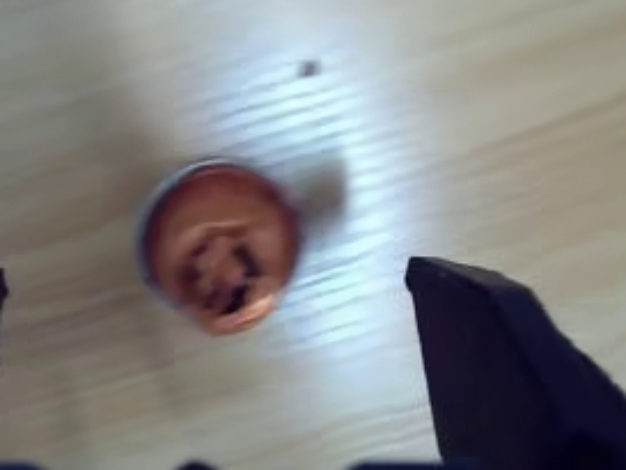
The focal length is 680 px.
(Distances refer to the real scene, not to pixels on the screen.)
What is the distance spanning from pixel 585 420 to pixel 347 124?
0.090 meters

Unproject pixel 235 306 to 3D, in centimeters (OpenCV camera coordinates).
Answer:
(-1.5, 1.4, 13.6)

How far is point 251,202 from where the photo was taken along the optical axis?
0.139m

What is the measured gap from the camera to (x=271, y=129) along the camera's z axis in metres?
0.151

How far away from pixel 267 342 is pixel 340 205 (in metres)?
0.037

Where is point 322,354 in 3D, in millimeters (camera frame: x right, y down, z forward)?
(2, 29, 167)

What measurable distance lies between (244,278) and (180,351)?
0.118 ft

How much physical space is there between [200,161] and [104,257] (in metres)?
0.031

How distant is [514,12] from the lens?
156 mm

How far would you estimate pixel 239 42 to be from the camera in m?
0.145

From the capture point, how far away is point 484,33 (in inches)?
6.11

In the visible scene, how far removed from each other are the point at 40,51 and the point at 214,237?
0.053 metres

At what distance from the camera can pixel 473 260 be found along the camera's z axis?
6.62 inches

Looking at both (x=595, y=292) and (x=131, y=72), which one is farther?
(x=595, y=292)

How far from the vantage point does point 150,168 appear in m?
0.148

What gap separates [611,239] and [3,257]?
0.462ft

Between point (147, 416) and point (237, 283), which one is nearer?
point (237, 283)

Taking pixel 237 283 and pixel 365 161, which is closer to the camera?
pixel 237 283

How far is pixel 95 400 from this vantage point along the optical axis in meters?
0.158

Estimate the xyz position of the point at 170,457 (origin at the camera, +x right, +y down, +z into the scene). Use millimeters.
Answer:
(-36, 57, 166)

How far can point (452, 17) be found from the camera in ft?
0.502
